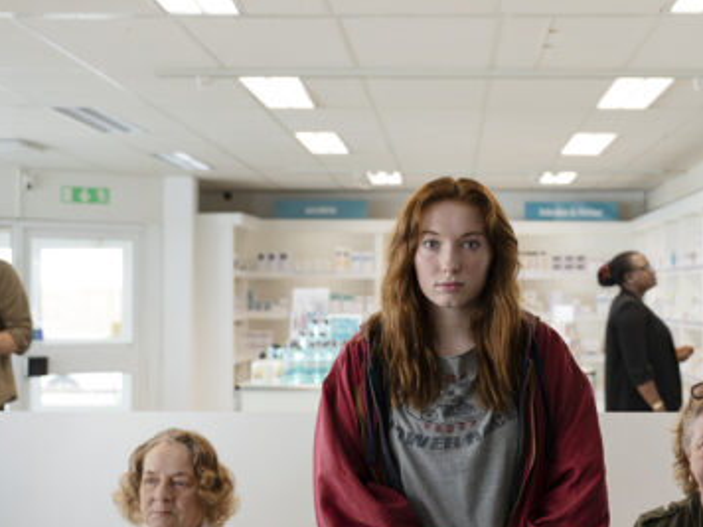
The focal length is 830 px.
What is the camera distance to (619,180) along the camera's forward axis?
8899 millimetres

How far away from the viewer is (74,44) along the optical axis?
4.41 metres

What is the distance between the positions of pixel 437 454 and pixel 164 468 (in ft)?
3.03

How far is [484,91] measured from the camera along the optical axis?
504cm

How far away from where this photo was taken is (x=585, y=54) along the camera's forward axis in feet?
13.6

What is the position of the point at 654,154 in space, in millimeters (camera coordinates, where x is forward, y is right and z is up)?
(7141, 2700, 972)

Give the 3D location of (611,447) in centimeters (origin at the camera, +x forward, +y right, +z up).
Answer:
(246, 80, -57)

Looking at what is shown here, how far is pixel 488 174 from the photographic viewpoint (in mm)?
8719

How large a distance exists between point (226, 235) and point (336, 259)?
1237mm

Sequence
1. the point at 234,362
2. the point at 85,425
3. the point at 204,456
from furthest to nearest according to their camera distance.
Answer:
the point at 234,362 > the point at 85,425 > the point at 204,456

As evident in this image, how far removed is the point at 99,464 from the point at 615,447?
1606mm

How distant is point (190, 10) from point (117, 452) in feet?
6.70

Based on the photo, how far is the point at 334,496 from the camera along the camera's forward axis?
1540 millimetres

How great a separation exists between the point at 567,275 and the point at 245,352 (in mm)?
3824

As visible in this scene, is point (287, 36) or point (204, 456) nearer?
point (204, 456)

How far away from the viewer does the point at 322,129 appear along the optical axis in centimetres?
639

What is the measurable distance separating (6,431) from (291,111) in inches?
138

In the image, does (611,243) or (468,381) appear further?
(611,243)

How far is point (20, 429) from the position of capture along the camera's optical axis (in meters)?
2.73

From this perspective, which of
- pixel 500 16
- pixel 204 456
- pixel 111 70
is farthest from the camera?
pixel 111 70

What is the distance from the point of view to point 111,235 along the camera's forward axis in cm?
937

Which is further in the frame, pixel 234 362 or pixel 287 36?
pixel 234 362

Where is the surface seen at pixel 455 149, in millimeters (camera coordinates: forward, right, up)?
(7106, 900, 989)
